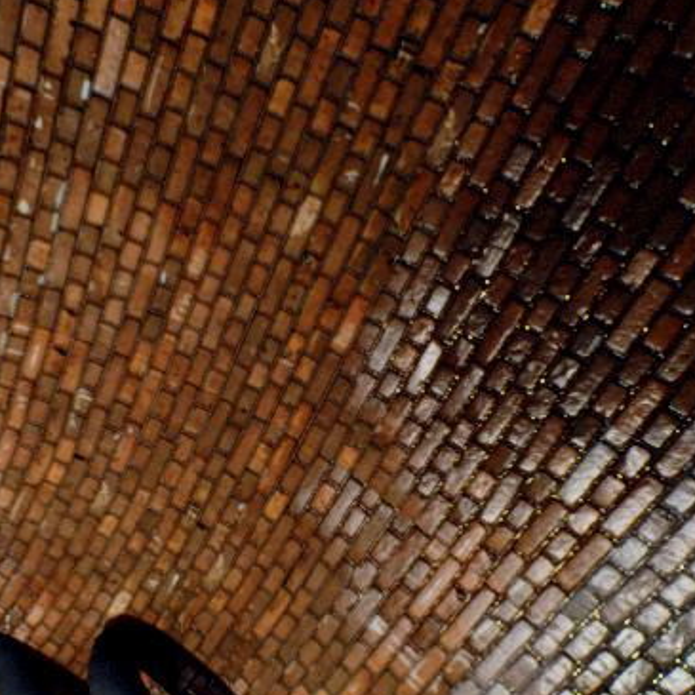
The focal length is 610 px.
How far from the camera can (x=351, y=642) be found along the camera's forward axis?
283 cm

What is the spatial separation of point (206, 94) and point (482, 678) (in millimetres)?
2646

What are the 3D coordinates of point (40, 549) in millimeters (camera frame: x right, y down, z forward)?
(-1725, 1128, 3089)

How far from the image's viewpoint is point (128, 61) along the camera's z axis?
8.01ft

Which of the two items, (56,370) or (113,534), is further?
(113,534)

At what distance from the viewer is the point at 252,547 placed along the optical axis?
3042 mm

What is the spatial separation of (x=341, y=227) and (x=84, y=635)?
2.69 metres

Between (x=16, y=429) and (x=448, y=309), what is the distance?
2.16 m

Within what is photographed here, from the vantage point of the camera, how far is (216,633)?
10.2 feet

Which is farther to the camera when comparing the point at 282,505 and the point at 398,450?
the point at 282,505

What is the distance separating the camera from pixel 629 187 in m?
2.32

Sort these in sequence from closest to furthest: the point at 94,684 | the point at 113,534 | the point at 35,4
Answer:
the point at 35,4 < the point at 94,684 < the point at 113,534

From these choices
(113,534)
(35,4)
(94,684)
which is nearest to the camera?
(35,4)

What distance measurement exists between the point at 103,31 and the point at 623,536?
8.71 feet

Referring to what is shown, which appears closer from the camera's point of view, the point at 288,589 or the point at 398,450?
the point at 398,450

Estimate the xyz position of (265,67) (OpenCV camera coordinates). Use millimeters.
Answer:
(-338, -1050, 2530)

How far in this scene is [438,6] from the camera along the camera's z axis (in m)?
2.46

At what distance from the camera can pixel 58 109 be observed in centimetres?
242

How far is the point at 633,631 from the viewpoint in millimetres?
2234

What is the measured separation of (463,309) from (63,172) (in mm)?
1722

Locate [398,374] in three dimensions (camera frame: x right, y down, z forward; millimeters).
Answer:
(206, 132, 2709)

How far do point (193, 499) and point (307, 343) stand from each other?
1.06 metres

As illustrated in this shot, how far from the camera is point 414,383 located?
2.68 meters
